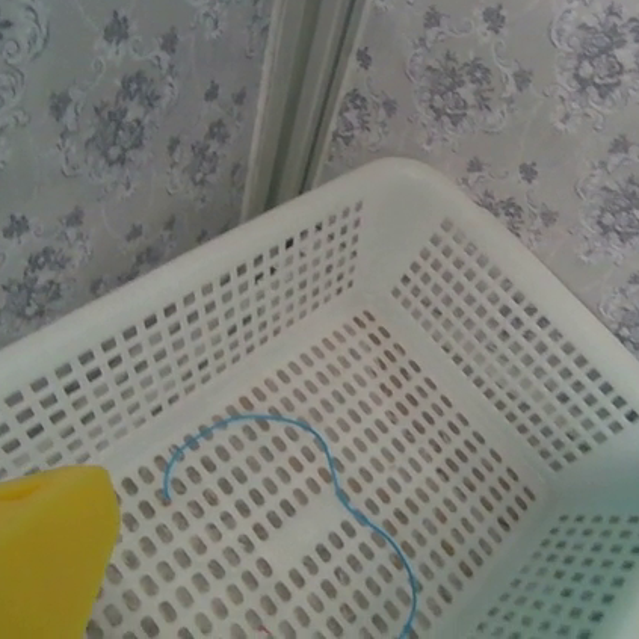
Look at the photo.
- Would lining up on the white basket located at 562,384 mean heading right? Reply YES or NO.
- YES
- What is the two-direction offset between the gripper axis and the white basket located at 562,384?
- 9.4 centimetres right, 14.2 centimetres down
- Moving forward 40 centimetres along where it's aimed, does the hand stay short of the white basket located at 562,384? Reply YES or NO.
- NO
